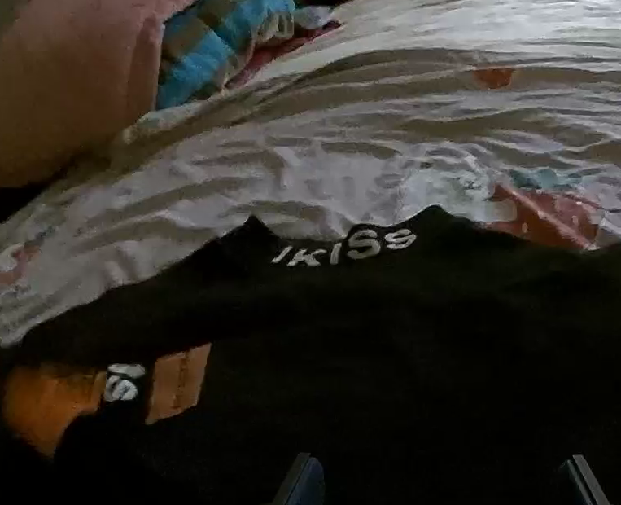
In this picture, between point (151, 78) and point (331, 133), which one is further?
point (151, 78)

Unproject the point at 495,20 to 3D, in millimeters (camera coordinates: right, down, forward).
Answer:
(309, -445, 815)

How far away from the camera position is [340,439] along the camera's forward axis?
192 mm

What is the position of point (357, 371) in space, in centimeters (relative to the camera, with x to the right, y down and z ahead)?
(2.1, 5.3, 22.0)

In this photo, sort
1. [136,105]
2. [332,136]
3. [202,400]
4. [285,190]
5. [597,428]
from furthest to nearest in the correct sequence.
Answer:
1. [136,105]
2. [332,136]
3. [285,190]
4. [202,400]
5. [597,428]

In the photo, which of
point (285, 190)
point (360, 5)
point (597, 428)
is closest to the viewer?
point (597, 428)

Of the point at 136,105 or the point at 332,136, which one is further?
the point at 136,105

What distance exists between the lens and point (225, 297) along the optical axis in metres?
0.306

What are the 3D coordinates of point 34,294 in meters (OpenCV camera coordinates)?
(-0.284, 0.028, 0.452)

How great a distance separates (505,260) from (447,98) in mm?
275

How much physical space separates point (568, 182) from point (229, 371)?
0.250m

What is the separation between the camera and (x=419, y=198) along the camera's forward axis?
13.96 inches

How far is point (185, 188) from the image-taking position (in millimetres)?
493

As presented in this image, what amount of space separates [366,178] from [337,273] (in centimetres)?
13.7

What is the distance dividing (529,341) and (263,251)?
0.191m

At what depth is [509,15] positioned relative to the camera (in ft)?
2.768

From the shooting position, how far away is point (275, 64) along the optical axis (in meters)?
0.914

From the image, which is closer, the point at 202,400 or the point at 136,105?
the point at 202,400

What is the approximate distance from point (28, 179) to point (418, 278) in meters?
0.691

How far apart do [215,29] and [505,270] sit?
703 mm

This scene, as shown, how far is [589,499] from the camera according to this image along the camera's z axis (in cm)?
7.8

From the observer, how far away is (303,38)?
103.6 centimetres

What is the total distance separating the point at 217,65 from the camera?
741 mm
